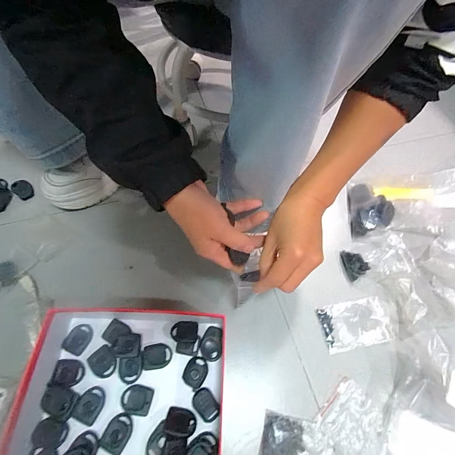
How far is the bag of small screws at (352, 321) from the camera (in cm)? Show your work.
Edges: (322, 332), (396, 315)
True size ≈ 12.0 cm
Size in the image = √((396 − 322)² + (332 − 315)²) = 76 px
Focal length ≈ 260 px
Distance = focal length × true size ÷ size in the image = 260 × 12.0 ÷ 76 = 41.1 cm
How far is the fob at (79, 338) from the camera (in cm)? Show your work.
Edges: (89, 325), (68, 352)
True size ≈ 4.9 cm
Size in the image = √((89 − 68)² + (352 − 325)²) = 34 px
Distance = focal length × true size ÷ size in the image = 260 × 4.9 ÷ 34 = 37.5 cm
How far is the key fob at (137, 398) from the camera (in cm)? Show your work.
Edges: (120, 400), (152, 400)
True size ≈ 4.1 cm
Size in the image = 152 − 120 = 32 px
Distance = focal length × true size ÷ size in the image = 260 × 4.1 ÷ 32 = 33.3 cm
